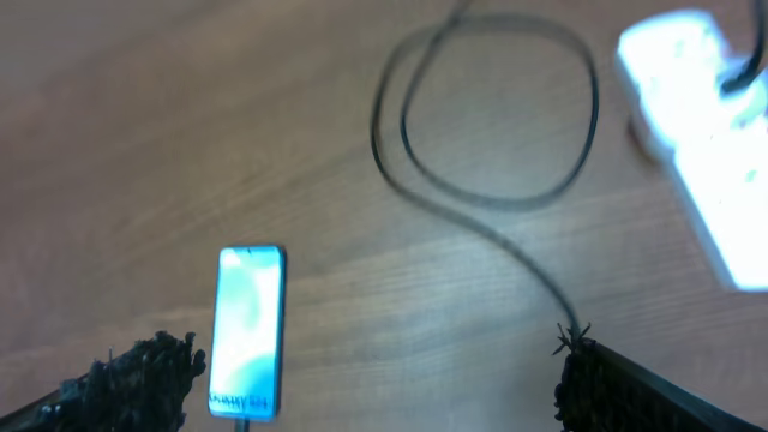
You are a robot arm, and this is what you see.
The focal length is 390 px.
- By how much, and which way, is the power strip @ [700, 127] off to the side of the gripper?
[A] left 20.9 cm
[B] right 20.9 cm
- B
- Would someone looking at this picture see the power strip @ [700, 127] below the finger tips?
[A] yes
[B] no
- B
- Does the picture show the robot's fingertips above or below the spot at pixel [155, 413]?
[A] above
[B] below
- A
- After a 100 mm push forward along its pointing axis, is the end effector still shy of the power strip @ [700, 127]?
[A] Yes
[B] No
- A
